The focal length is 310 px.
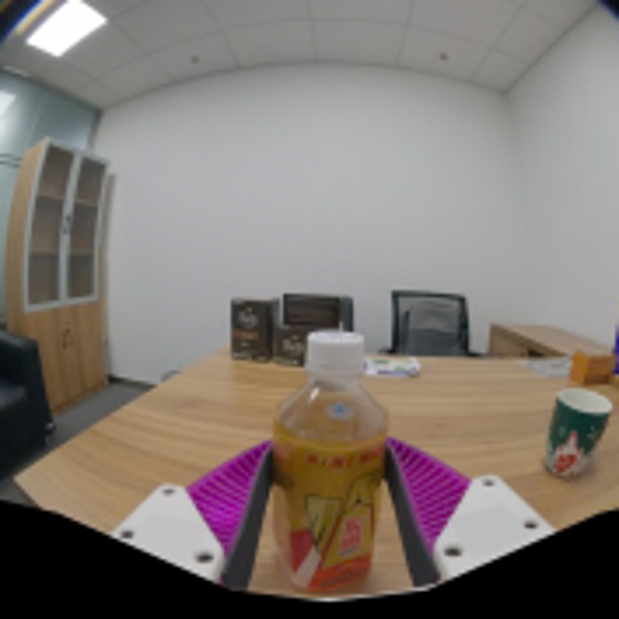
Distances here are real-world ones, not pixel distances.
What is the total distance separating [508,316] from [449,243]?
66.5 cm

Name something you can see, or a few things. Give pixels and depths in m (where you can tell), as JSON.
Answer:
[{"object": "patterned paper cup", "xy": [578, 431], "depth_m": 0.208}, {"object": "desk", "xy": [183, 424], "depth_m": 0.393}, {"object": "clear bottle", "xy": [330, 477]}]

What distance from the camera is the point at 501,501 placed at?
0.221ft

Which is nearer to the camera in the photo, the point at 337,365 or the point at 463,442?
the point at 337,365

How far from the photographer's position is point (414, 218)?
1763 mm

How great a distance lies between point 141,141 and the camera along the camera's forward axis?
6.019 ft

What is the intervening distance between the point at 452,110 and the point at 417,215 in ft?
3.00

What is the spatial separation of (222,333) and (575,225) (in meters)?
2.26

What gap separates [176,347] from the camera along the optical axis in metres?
1.98

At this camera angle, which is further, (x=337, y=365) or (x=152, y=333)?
(x=152, y=333)

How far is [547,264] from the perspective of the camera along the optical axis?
145.8 cm

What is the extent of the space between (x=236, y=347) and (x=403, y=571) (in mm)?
639

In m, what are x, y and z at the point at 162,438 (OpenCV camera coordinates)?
(-0.198, 0.168, 0.345)

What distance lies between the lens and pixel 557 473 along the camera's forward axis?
223 mm

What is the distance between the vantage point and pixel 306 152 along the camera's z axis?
1768mm

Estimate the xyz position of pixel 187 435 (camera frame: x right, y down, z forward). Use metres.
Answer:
(-0.168, 0.167, 0.364)

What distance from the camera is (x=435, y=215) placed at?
1.75 m
